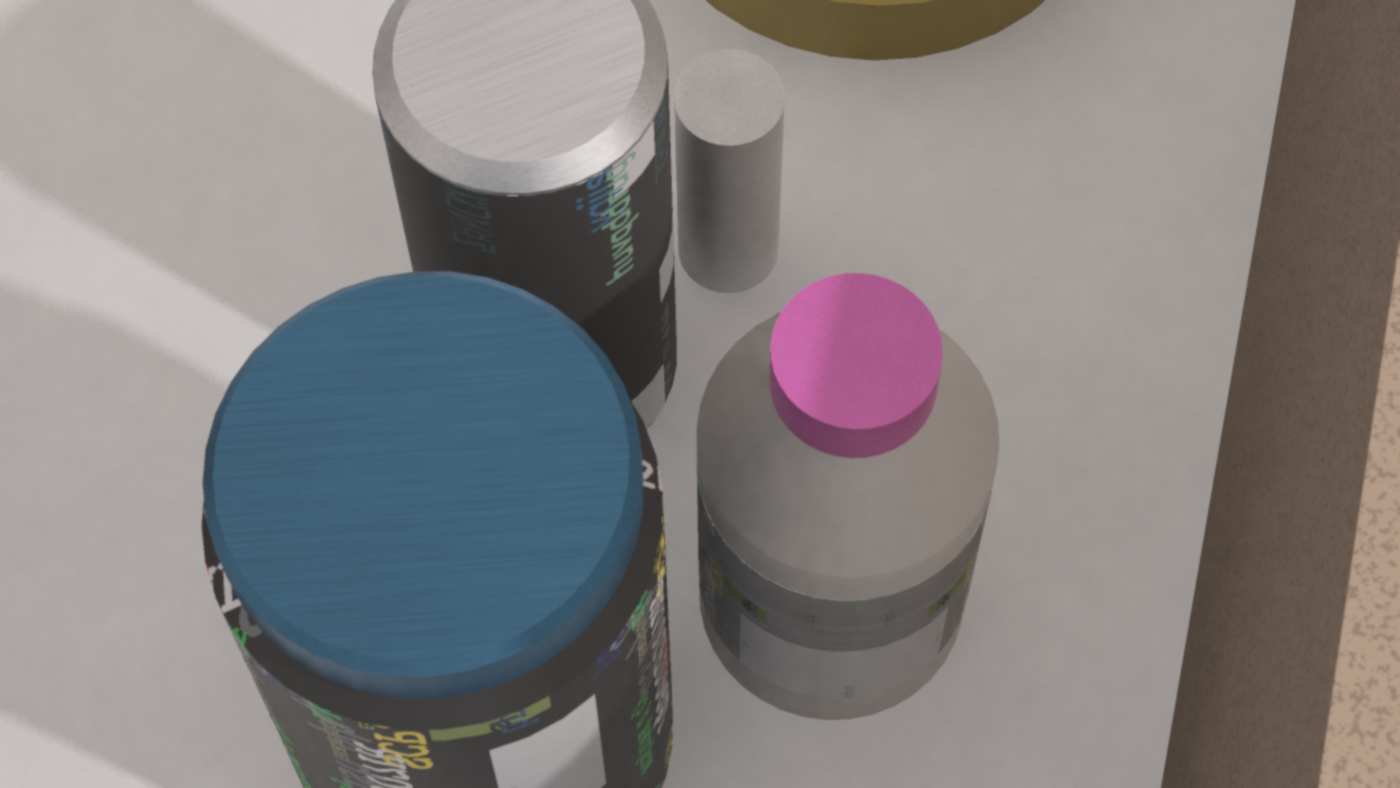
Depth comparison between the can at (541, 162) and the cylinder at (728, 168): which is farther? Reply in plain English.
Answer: Of the can at (541, 162) and the cylinder at (728, 168), the more remote from the camera is the cylinder.
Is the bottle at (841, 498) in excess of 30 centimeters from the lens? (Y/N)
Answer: Y.
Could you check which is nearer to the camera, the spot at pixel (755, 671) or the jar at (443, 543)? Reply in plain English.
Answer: For the spot at pixel (755, 671) versus the jar at (443, 543), closer to the camera is the jar at (443, 543).
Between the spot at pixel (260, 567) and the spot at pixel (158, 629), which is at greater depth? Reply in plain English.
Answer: Between the spot at pixel (260, 567) and the spot at pixel (158, 629), the object deeper in the scene is the spot at pixel (158, 629).
